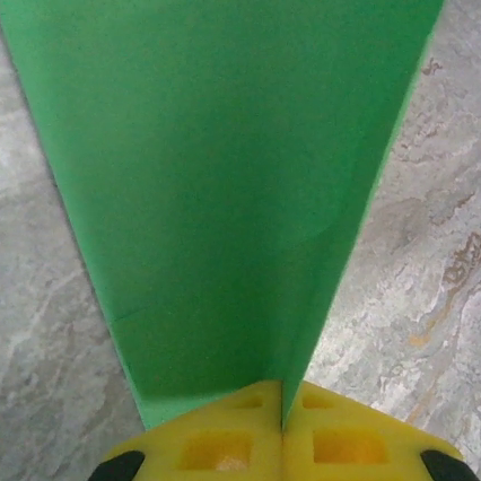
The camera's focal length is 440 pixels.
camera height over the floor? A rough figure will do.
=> 88mm
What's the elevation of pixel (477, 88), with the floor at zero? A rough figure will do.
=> 0mm
